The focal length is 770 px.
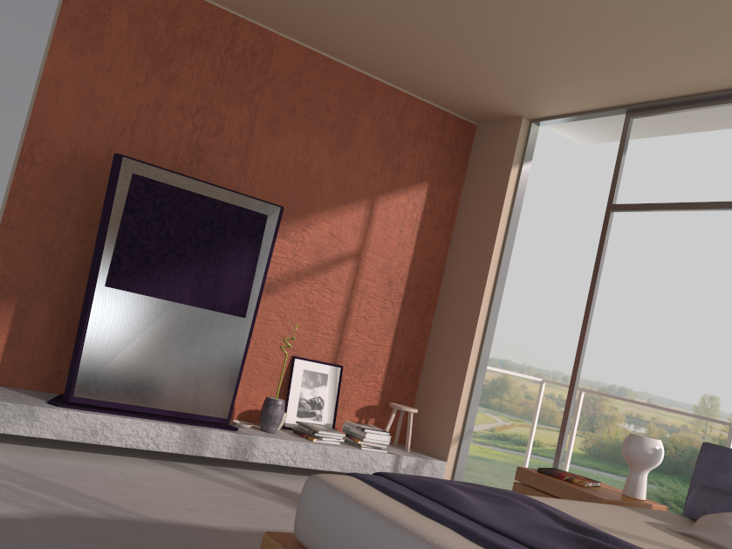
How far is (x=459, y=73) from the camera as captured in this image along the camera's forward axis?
5767 mm

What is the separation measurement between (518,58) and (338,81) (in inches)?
60.0

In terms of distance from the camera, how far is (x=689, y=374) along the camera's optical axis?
22192 millimetres

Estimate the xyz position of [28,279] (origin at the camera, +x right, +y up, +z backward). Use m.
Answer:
(-2.16, -0.03, -4.98)

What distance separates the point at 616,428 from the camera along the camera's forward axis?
73.0 feet

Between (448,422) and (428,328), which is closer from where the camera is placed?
(448,422)

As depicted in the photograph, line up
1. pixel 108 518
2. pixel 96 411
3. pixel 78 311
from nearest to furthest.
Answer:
1. pixel 108 518
2. pixel 96 411
3. pixel 78 311

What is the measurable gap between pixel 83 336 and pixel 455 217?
337 centimetres

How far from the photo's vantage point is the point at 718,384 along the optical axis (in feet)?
72.4

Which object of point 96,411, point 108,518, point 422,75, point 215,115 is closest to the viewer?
point 108,518

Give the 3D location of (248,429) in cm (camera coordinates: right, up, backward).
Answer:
(-83, -109, -545)

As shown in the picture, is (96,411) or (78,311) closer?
(96,411)

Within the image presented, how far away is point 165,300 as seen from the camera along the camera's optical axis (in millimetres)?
5009

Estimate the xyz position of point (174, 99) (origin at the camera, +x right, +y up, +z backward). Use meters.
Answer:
(-1.33, 1.22, -5.41)

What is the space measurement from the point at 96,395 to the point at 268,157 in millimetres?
2134

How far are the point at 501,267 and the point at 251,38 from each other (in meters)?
2.64

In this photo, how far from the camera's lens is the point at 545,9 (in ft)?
14.6

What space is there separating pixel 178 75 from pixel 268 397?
2352mm

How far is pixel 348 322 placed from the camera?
6.27 meters

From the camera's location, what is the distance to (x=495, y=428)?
74.2ft

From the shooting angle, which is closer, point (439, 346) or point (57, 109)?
point (57, 109)

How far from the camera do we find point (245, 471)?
5.37 m

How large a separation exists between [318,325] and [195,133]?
5.73ft
